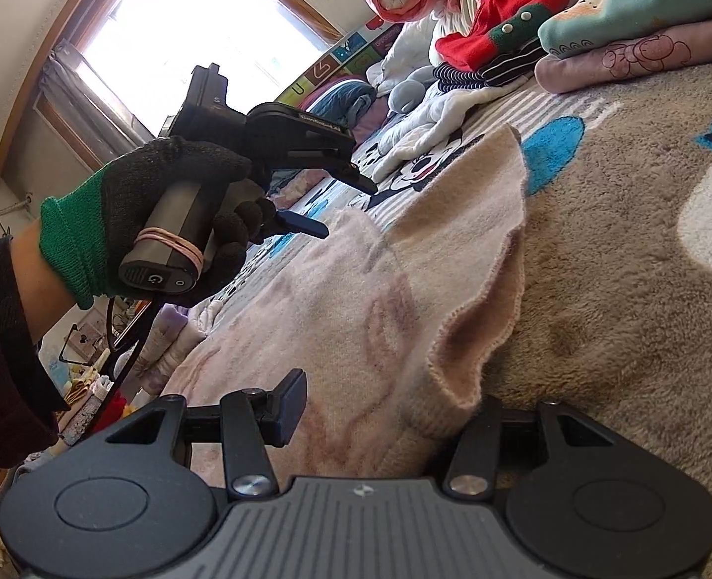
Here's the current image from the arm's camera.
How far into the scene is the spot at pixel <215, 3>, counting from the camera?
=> ~55.8 in
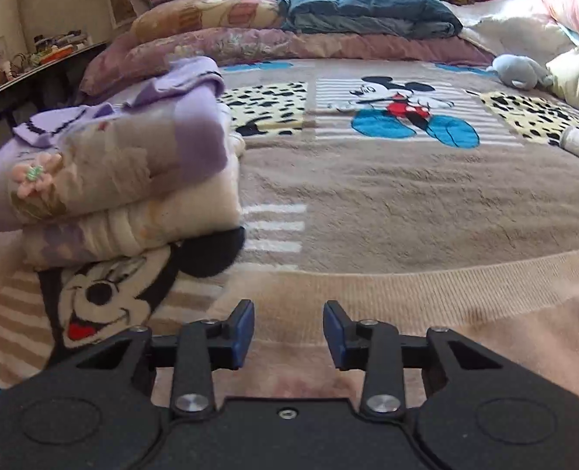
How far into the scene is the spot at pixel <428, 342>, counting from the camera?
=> ~3.5 in
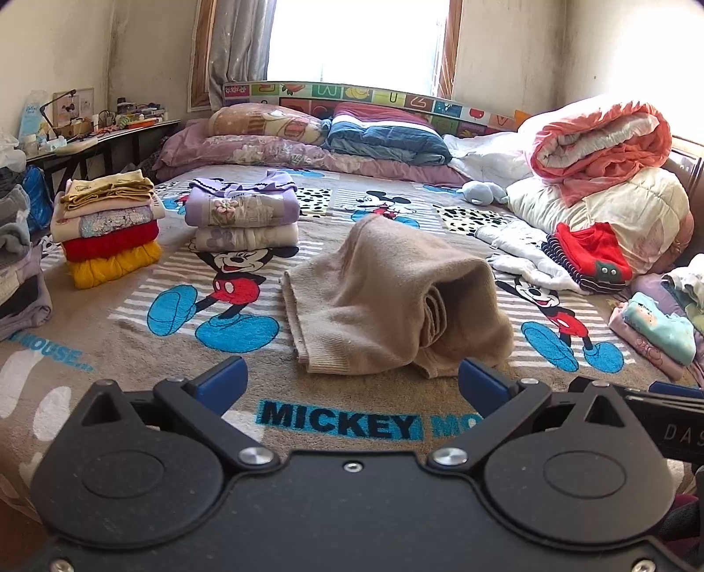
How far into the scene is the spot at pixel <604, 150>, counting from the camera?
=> ~29.2 in
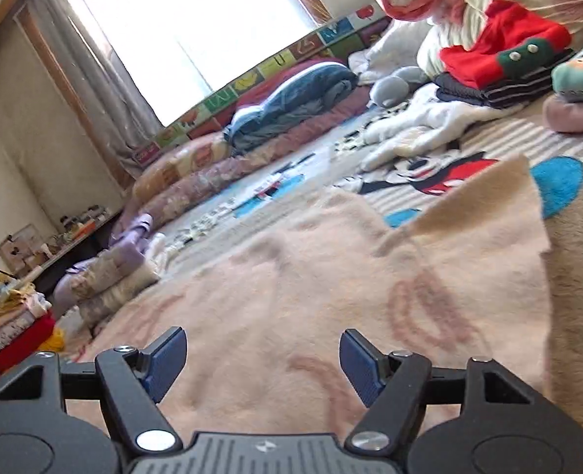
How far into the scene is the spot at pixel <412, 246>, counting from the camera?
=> ~9.8 in
